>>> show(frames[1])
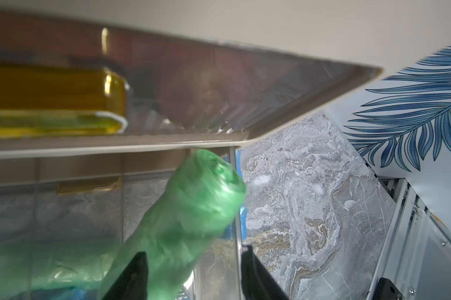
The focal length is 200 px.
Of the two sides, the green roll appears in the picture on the left.
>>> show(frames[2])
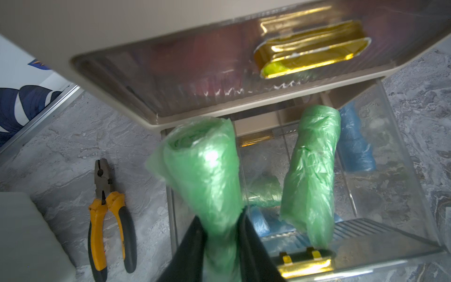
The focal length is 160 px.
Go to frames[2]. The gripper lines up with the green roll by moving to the right.
